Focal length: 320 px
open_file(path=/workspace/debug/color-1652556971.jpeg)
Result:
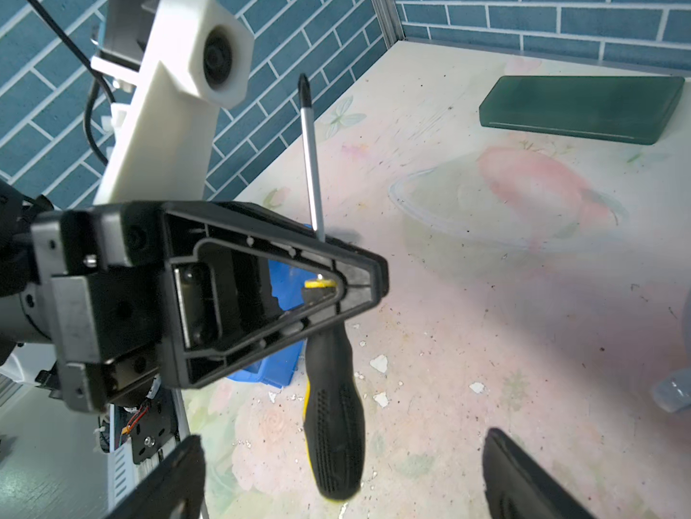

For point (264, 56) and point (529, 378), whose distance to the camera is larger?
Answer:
point (264, 56)
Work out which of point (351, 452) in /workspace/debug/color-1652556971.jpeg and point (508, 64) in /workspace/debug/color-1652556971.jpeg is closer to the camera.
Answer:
point (351, 452) in /workspace/debug/color-1652556971.jpeg
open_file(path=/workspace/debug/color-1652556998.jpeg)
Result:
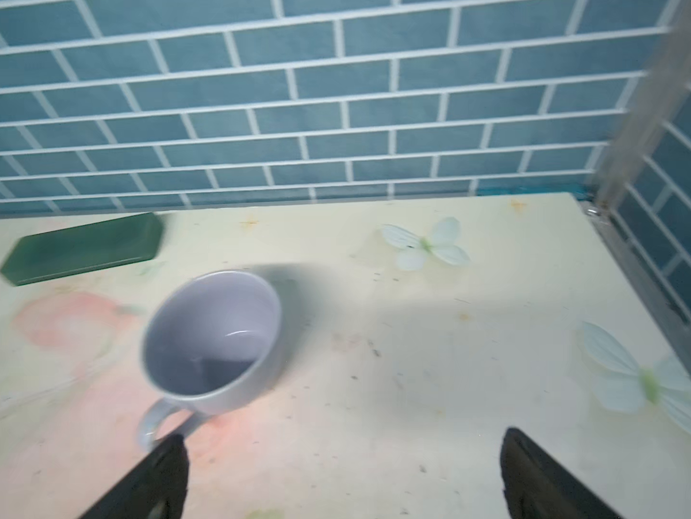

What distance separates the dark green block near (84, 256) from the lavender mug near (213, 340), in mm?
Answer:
277
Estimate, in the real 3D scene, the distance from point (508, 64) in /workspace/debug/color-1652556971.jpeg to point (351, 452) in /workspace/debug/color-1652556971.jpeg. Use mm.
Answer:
596
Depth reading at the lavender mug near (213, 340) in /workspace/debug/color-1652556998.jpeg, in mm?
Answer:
325
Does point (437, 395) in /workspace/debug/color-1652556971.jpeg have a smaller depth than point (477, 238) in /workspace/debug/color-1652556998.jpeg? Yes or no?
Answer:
Yes
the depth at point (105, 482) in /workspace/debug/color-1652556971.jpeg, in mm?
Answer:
446
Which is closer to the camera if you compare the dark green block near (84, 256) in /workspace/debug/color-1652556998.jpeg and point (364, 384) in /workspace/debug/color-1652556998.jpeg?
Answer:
point (364, 384) in /workspace/debug/color-1652556998.jpeg
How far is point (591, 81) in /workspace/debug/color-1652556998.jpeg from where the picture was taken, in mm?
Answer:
373
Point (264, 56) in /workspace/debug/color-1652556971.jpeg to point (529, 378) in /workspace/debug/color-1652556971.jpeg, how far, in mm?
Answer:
680
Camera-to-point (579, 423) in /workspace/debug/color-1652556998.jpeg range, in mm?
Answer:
282
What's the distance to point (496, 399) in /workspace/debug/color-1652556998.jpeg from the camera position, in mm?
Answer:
298
